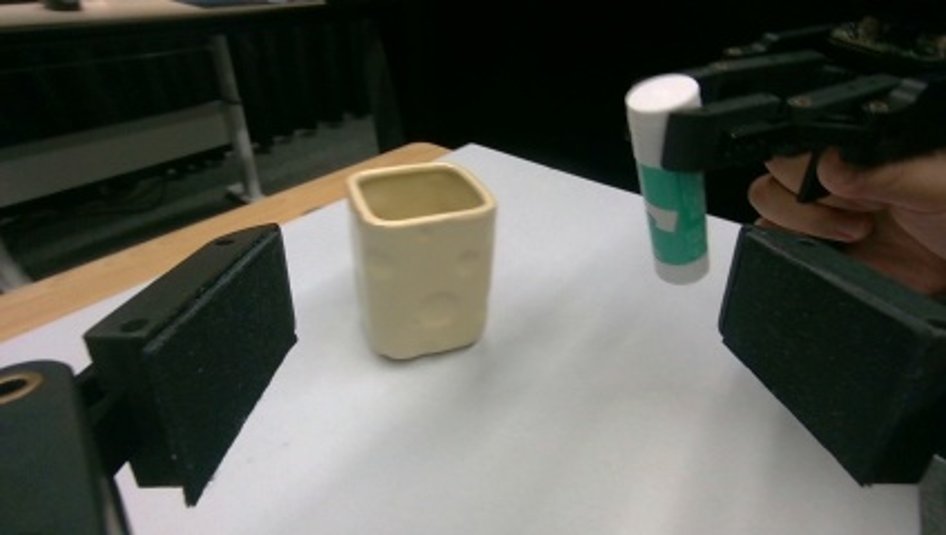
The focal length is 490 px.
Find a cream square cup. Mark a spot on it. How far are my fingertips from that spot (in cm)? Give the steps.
Where the fingertips would meet: pixel (494, 247), depth ≈ 10.8 cm
Cream square cup: pixel (436, 317), depth ≈ 30.9 cm
Ahead = object depth - fingertip depth = 30.9 - 10.8 = 20.1 cm
Right of the fingertips ≈ -2.8 cm
Down from the fingertips ≈ 3.6 cm
Distance = √(ahead² + right² + down²) = √(20.1² + (-2.8)² + 3.6²) = 20.6 cm
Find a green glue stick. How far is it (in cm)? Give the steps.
Location: (661, 94)
Edges: (641, 181), (701, 178)
Size in the image = √((701 - 641)² + (181 - 178)²) = 60 px
Real size ≈ 2.4 cm
Distance from the camera = focal length · real size / size in the image = 490 · 2.4 / 60 = 19.6 cm
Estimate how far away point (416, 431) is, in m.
0.28
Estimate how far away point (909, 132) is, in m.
0.17
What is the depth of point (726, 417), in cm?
29.5
